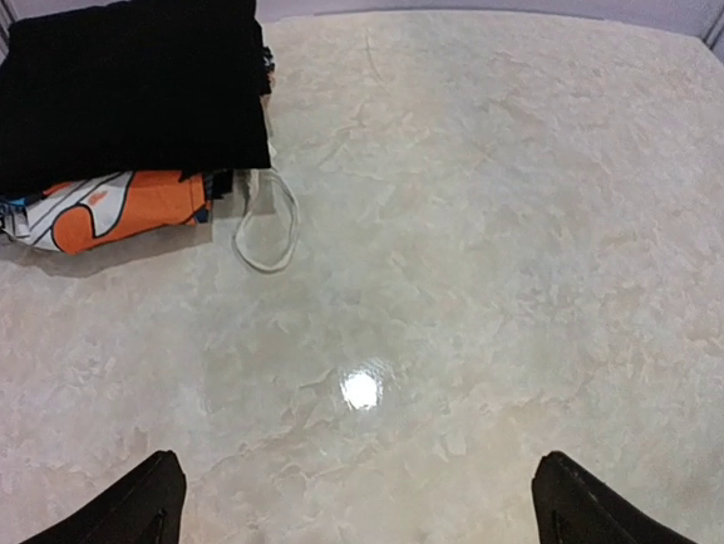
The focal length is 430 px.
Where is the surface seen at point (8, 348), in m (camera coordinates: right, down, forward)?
(-0.304, 0.068, 0.276)

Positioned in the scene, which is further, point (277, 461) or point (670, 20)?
point (670, 20)

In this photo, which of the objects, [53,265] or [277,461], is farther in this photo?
[53,265]

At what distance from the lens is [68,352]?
280 mm

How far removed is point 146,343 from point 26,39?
345mm

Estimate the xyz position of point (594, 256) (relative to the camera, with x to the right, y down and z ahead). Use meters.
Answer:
(0.201, -0.012, 0.333)

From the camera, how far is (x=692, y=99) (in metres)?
0.46

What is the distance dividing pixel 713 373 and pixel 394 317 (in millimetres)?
297

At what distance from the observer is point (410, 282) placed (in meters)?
0.32

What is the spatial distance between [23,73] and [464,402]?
47.5cm

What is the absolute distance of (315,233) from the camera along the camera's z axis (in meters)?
0.33

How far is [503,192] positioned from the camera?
14.07 inches

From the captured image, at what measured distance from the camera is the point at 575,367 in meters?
0.29

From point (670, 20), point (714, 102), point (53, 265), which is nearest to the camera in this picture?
point (53, 265)

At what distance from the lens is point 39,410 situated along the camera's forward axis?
258mm

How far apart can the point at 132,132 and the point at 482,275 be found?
0.28m

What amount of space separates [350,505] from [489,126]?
354 mm

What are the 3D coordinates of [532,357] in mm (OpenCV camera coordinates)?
(125, 63, 293)

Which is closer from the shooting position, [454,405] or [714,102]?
[454,405]

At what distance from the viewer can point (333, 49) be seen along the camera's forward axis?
0.44 m

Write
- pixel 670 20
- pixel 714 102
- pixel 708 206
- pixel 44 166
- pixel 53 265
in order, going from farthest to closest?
pixel 670 20 > pixel 714 102 > pixel 708 206 > pixel 53 265 > pixel 44 166

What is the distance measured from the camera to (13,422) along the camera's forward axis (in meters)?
0.25

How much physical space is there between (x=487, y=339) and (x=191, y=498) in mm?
235
